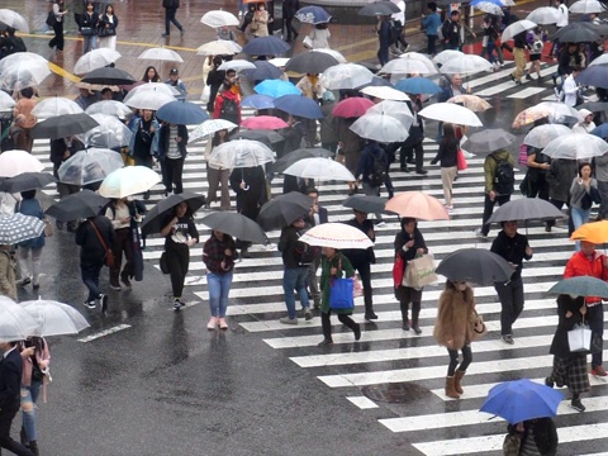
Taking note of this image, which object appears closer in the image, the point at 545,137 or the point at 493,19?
the point at 545,137

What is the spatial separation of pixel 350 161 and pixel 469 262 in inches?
343

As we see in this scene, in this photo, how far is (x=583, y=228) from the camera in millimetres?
17346

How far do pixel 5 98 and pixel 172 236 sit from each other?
6721mm

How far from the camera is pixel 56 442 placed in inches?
582

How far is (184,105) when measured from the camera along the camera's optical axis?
23256mm

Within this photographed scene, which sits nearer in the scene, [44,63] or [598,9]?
[44,63]

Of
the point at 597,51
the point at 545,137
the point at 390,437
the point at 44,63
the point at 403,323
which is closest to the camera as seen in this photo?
the point at 390,437

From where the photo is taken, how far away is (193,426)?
15.2 m

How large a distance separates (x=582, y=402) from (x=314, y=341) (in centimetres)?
350

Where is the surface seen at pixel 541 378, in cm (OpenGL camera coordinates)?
(276, -174, -1698)

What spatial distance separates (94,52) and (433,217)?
39.3ft

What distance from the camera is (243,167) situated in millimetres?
21105

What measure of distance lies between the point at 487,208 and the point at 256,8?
50.3 ft

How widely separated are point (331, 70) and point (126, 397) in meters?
11.8

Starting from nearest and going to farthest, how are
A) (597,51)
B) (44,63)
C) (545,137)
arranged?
(545,137)
(44,63)
(597,51)

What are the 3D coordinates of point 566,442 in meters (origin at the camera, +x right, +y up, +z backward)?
(2.71, -2.21, -15.10)

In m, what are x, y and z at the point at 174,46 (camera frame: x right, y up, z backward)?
(-3.33, 4.66, -37.48)

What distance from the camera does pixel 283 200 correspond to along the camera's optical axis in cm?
1870

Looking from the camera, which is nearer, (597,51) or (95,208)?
(95,208)

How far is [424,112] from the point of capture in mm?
23979

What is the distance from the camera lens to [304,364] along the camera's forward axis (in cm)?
1723

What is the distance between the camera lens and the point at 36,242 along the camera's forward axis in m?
19.3
